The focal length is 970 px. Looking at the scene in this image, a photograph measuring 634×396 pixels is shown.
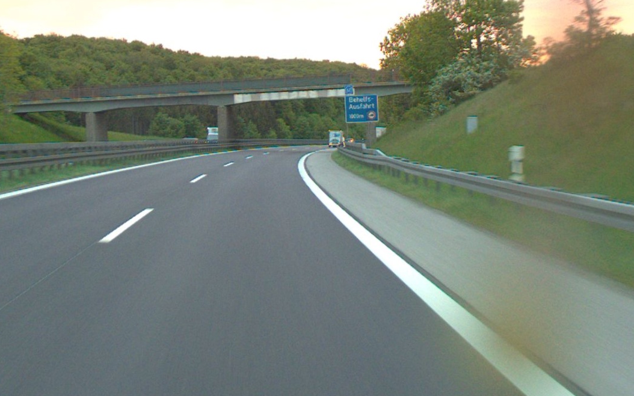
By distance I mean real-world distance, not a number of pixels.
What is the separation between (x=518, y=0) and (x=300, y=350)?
218 feet

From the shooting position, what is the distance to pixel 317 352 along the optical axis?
6.95m

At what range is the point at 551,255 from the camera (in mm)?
12767

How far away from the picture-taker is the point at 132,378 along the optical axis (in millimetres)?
6106

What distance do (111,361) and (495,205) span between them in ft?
42.1

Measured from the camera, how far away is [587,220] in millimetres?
15164

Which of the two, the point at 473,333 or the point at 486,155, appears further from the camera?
the point at 486,155

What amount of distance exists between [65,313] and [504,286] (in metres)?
4.57

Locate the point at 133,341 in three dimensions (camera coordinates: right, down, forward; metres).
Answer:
(-1.37, 1.02, 7.23)

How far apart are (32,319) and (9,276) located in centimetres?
246

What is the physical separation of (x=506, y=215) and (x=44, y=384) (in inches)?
466

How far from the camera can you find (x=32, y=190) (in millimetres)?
24985

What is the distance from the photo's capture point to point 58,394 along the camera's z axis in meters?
5.68

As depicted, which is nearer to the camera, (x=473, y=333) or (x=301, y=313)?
(x=473, y=333)

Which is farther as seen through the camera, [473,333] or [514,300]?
[514,300]

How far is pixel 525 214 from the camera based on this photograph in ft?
53.3

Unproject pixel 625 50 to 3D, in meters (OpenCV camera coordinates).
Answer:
(12.75, -5.85, 40.69)

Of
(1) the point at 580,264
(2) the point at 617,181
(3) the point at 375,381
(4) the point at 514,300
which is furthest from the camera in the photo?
(2) the point at 617,181

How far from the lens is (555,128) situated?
3290 centimetres

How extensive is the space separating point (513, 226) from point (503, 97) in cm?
3780

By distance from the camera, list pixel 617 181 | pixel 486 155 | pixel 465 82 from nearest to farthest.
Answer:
1. pixel 617 181
2. pixel 486 155
3. pixel 465 82

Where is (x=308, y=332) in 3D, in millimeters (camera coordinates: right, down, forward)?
(-71, 967, 7425)

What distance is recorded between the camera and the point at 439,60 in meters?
77.7
